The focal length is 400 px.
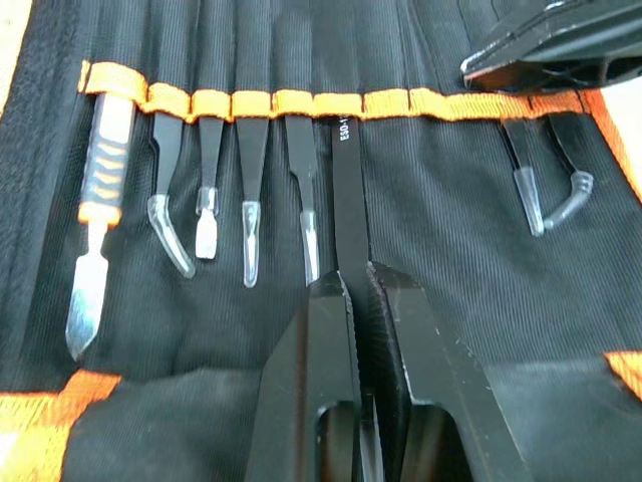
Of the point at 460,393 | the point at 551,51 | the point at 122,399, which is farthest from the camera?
the point at 551,51

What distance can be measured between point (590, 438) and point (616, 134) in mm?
102

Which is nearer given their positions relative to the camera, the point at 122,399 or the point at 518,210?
the point at 122,399

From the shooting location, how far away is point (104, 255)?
107 mm

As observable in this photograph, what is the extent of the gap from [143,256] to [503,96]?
132mm

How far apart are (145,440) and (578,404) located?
0.111m

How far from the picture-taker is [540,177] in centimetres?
13.2

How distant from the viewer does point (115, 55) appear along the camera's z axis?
12.0 cm

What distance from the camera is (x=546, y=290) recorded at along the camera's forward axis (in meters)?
0.117

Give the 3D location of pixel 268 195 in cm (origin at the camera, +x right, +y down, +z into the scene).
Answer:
(-1.6, -1.4, 12.0)

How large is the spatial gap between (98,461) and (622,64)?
0.181 meters

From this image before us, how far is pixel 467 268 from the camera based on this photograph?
118 millimetres

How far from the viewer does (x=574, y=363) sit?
0.359ft

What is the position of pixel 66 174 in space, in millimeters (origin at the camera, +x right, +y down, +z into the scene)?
(-70, -18, 107)

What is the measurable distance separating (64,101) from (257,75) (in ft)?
0.194

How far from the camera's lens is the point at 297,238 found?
0.117 meters

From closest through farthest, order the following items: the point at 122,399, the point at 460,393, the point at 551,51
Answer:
the point at 460,393 → the point at 122,399 → the point at 551,51

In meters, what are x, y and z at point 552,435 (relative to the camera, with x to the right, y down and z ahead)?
(0.061, 0.051, 0.103)

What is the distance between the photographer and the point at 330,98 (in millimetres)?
133

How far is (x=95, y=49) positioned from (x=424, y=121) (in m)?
0.107

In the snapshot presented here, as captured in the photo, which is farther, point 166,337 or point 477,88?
point 477,88

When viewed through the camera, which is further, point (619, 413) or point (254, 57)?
point (254, 57)

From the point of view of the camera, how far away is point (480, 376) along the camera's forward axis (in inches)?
2.42
